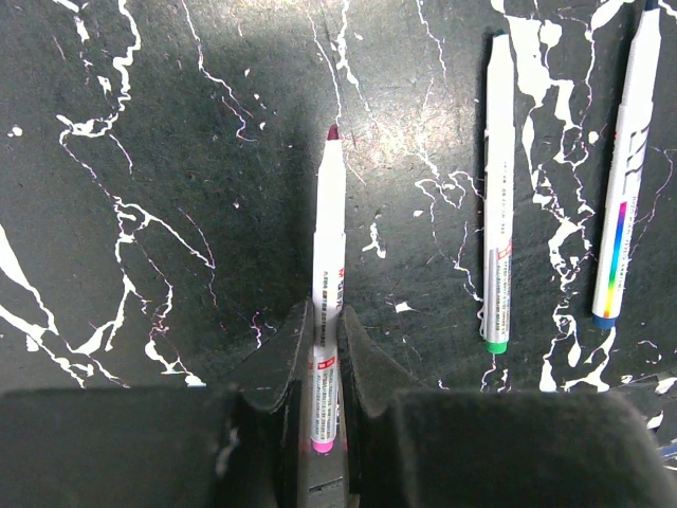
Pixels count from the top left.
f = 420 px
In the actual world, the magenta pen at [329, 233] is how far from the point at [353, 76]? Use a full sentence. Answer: From the magenta pen at [329, 233] to the point at [353, 76] it is 5.2cm.
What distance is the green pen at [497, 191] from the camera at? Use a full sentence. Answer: The green pen at [497, 191] is at a depth of 15.1cm.
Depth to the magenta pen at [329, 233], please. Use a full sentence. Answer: In camera coordinates, the magenta pen at [329, 233] has a depth of 12.8cm.
